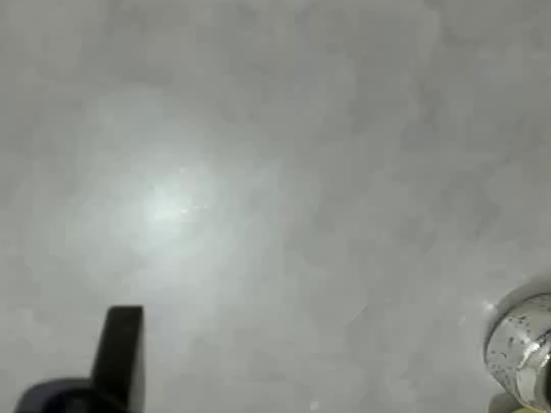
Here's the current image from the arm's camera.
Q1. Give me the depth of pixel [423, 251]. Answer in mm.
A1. About 514 mm.

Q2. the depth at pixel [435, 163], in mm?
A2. About 489 mm.

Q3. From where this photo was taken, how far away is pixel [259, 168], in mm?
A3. About 453 mm.

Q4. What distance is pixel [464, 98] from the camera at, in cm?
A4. About 47.7 cm.

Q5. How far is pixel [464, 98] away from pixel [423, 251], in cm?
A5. About 10.5 cm.

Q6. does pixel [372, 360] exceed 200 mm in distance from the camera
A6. Yes.

